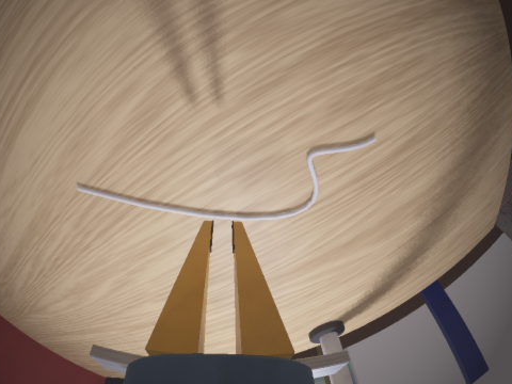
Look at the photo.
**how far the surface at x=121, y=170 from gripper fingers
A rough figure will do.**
131 mm

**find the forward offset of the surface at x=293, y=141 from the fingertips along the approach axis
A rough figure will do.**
75 mm

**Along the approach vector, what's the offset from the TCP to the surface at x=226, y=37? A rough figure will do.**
69 mm

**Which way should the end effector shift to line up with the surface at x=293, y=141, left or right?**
right

